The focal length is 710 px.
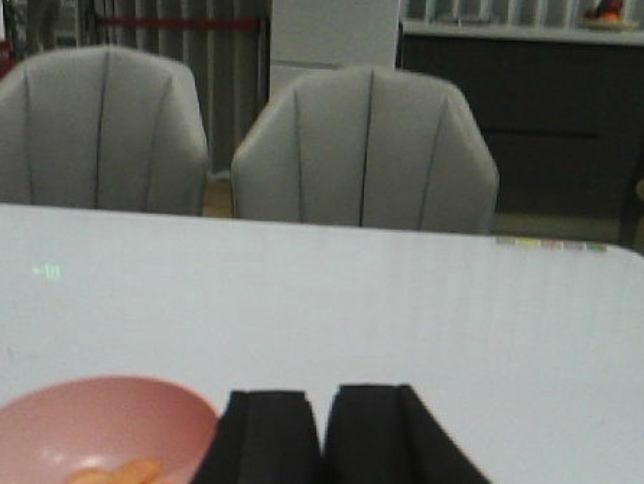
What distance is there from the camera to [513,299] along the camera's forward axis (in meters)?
0.729

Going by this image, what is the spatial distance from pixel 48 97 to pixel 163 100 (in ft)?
0.756

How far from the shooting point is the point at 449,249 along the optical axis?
0.873 metres

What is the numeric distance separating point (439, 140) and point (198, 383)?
2.792ft

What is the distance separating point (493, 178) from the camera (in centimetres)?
121.1

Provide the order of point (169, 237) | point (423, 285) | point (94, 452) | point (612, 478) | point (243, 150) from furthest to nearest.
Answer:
point (243, 150) → point (169, 237) → point (423, 285) → point (612, 478) → point (94, 452)

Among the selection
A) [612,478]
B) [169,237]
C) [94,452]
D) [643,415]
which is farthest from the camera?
[169,237]

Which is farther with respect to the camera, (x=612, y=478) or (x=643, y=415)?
(x=643, y=415)

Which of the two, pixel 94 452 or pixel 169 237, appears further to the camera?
pixel 169 237

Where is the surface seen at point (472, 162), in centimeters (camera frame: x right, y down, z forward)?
(25.7, -13.6, 122.3)

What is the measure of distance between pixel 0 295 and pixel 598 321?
569 millimetres

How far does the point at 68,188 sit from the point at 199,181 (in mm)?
304

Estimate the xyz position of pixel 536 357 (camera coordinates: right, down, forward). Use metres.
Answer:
(0.182, 0.098, 0.610)

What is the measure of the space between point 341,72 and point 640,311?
2.662 feet

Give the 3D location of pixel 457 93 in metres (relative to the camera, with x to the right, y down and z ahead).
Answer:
(0.248, -0.274, 1.320)

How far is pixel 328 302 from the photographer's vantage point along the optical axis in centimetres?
69.6

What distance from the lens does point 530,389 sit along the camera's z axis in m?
0.559

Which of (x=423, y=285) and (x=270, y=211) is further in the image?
(x=270, y=211)

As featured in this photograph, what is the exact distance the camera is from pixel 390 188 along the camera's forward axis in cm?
131.9

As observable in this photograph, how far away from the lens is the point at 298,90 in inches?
52.37

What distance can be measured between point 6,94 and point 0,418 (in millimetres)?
1113

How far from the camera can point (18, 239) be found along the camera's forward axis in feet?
2.698

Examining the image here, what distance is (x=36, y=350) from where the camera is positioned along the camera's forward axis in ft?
1.877
